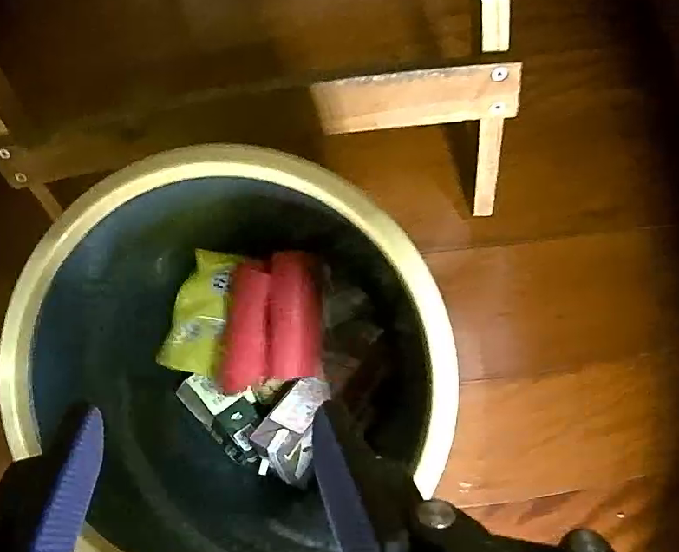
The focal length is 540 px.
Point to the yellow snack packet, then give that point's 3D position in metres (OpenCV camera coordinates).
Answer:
[192, 321], at (-0.108, 0.034, 0.383)

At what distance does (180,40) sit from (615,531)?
699mm

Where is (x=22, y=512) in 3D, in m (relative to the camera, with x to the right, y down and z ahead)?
(-0.051, 0.041, 0.072)

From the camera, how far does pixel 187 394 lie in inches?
15.92

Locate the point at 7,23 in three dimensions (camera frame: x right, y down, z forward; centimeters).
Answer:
(-44.5, -36.2, 58.2)

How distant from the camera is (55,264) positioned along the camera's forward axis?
0.852ft

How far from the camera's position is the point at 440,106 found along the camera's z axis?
1.197ft

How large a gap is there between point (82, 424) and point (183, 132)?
0.990 ft

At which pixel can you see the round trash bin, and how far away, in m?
(151, 461), 0.353 m

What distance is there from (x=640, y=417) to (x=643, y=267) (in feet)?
0.453

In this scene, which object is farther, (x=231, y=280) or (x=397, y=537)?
(x=231, y=280)

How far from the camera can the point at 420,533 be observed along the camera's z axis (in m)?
0.079

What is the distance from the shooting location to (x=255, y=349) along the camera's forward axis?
1.197 ft

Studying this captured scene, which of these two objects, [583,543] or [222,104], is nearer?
[583,543]

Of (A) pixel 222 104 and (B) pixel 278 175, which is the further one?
(A) pixel 222 104

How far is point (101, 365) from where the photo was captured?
0.332m

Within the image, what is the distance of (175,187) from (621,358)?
421 mm

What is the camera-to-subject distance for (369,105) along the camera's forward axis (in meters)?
0.360

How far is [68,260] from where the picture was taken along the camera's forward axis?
0.265 meters
